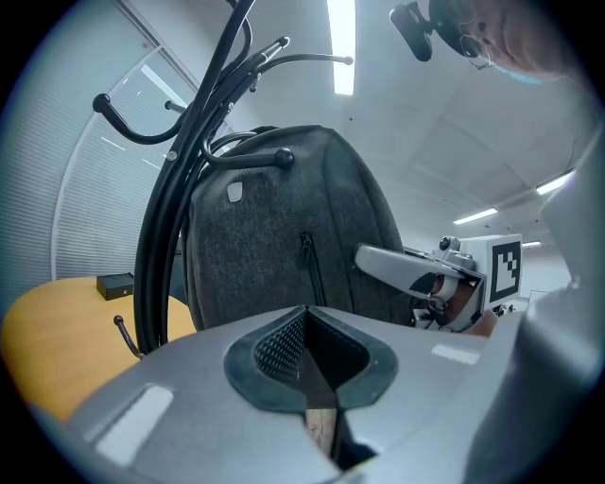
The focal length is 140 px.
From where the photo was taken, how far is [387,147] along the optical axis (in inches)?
86.68

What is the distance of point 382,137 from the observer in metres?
2.030

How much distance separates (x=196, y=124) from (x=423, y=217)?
435.8 cm

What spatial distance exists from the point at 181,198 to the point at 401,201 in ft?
13.481

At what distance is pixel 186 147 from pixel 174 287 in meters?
1.227

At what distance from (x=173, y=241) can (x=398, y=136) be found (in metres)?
3.090

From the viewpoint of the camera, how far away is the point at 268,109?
1588 mm

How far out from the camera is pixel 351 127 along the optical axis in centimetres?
202.8

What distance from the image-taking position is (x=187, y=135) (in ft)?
0.341

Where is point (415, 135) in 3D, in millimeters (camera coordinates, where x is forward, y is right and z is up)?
(1710, 1900, 1761)

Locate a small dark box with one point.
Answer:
(118, 284)

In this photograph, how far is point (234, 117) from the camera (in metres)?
1.192

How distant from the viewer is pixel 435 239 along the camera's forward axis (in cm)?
300.7

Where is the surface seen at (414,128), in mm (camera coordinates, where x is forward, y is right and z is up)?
(1593, 1805, 1810)

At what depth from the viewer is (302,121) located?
2.053m
